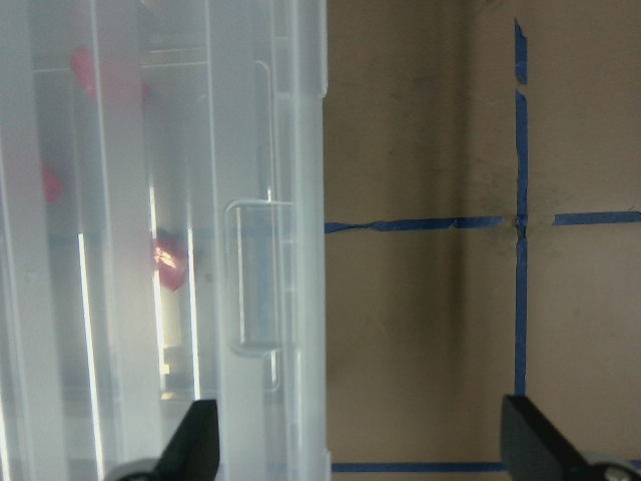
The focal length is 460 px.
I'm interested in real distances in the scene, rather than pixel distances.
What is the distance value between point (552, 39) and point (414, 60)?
11.8 centimetres

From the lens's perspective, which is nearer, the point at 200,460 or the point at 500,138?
the point at 200,460

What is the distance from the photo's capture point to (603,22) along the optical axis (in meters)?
0.389

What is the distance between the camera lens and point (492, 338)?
1.412 feet

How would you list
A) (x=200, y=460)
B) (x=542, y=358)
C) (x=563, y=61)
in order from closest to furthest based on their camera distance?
1. (x=200, y=460)
2. (x=563, y=61)
3. (x=542, y=358)

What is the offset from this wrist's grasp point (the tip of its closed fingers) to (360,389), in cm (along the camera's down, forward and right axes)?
(8.6, 28.6, 2.1)

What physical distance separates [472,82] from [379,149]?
0.098 meters

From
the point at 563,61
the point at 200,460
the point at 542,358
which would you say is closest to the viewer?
the point at 200,460

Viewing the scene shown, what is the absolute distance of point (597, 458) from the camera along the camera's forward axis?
0.434 meters

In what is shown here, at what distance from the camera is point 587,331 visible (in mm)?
424

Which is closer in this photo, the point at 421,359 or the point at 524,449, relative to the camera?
the point at 524,449

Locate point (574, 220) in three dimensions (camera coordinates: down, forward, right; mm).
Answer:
(-15, 412, 221)

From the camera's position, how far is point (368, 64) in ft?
1.335

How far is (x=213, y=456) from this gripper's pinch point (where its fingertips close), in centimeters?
4.9

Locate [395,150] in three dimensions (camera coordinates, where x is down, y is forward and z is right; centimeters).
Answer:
(-7.8, 41.5, 6.1)

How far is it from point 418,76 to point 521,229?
0.165 meters

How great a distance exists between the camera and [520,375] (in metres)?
0.433

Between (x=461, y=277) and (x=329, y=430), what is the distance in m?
0.196

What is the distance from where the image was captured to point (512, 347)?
0.430 metres

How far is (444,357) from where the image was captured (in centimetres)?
43.6

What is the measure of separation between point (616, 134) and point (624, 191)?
0.166 ft

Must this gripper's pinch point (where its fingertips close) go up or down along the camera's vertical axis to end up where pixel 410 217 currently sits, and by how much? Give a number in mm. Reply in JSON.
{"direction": "up", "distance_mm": 78}

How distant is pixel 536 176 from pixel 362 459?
1.030 feet

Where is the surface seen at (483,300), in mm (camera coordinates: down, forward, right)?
(58, 426, 144)

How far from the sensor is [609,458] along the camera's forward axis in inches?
17.14

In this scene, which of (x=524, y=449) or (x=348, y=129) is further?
(x=348, y=129)

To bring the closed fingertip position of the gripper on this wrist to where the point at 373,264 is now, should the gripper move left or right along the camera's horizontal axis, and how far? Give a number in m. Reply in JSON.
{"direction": "right", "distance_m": 0.032}
